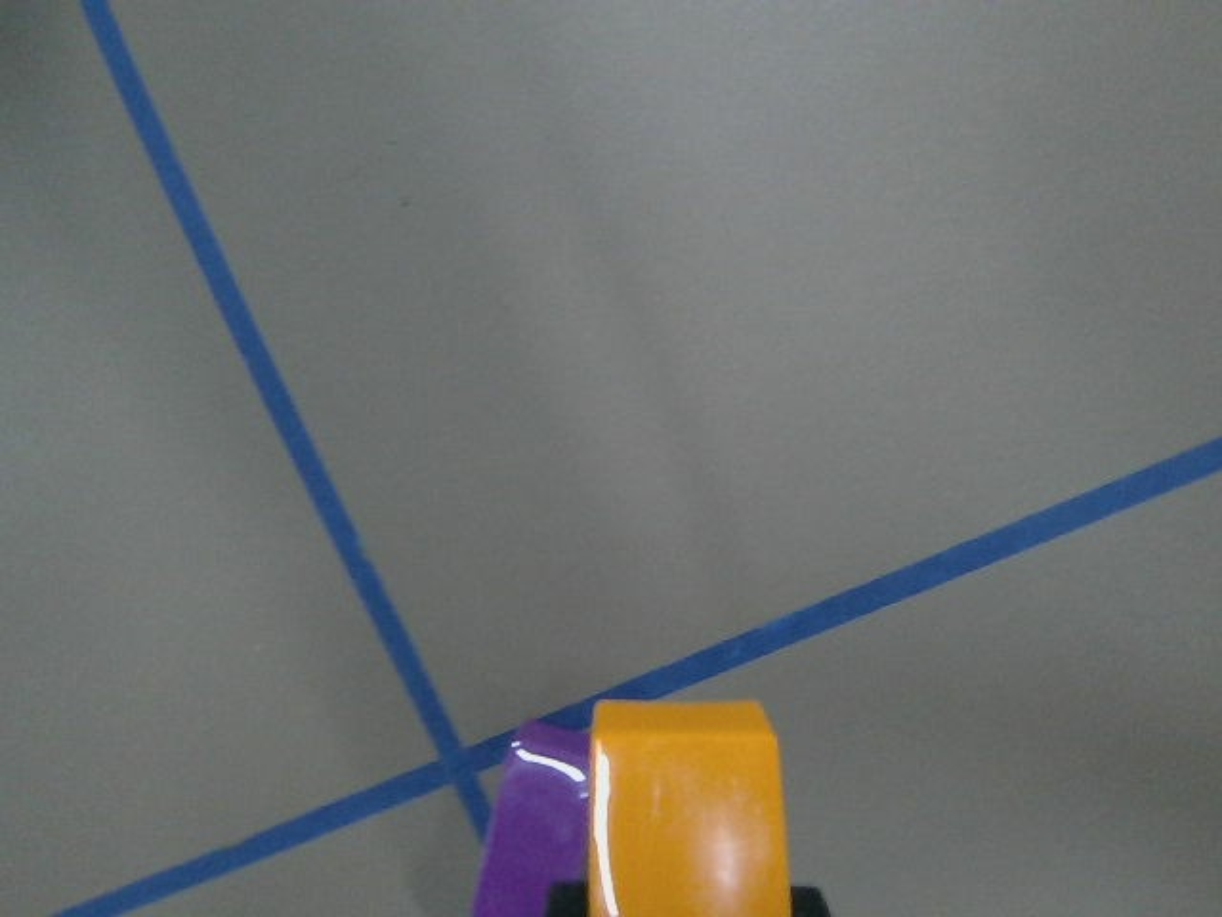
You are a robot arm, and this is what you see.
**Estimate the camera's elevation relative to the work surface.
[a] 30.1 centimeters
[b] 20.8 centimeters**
a

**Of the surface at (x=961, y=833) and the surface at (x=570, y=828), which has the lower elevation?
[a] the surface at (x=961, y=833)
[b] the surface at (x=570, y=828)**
a

